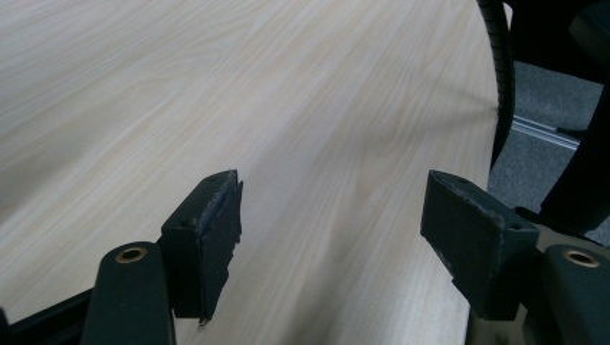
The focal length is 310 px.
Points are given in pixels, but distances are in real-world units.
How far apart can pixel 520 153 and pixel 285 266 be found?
1.210m

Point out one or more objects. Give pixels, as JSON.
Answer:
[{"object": "black cable", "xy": [505, 74]}]

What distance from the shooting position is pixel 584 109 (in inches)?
49.54

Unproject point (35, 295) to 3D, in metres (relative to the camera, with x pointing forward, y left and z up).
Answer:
(0.143, 0.125, -0.057)

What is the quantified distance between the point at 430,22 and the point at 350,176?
0.234 m

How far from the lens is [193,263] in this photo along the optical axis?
7.0 centimetres

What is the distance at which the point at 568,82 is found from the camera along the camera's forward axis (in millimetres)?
1370

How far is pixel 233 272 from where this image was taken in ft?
0.510

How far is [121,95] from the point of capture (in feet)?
0.755

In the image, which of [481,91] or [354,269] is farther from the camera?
[481,91]

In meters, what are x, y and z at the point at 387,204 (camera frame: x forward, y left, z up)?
(0.185, -0.049, -0.019)

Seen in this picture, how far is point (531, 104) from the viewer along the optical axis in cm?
126.2

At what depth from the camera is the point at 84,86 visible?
0.233 meters

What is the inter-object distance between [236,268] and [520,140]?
128.1cm

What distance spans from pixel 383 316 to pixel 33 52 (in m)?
0.327

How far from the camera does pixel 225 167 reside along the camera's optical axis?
0.195 metres

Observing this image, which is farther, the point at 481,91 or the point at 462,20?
the point at 462,20
